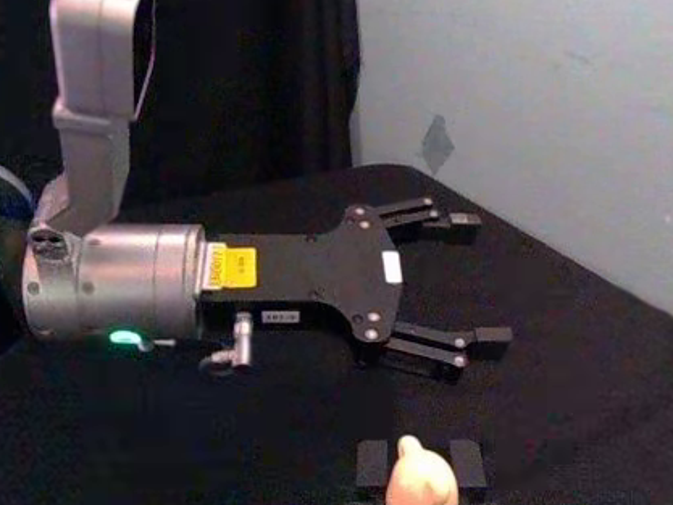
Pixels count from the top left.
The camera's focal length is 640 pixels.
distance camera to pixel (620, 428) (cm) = 39
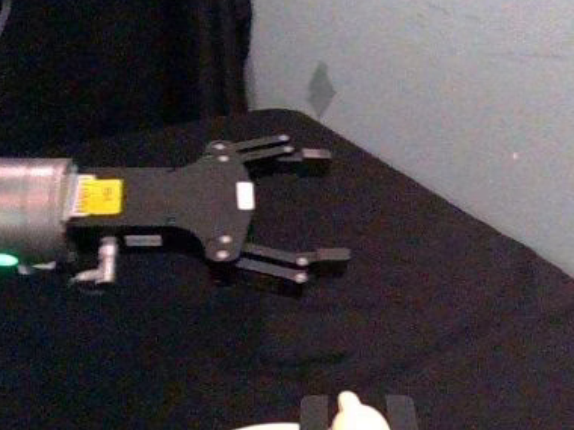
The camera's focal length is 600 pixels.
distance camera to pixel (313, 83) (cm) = 80
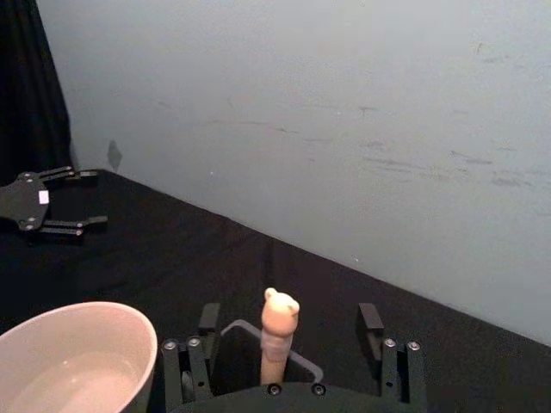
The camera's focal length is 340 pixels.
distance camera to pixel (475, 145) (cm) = 34
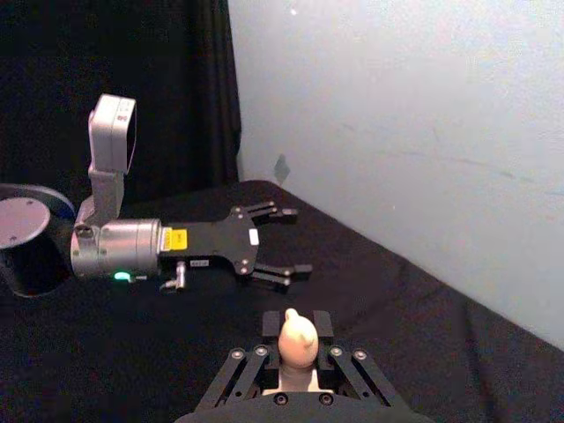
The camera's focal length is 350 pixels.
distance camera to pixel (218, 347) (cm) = 39
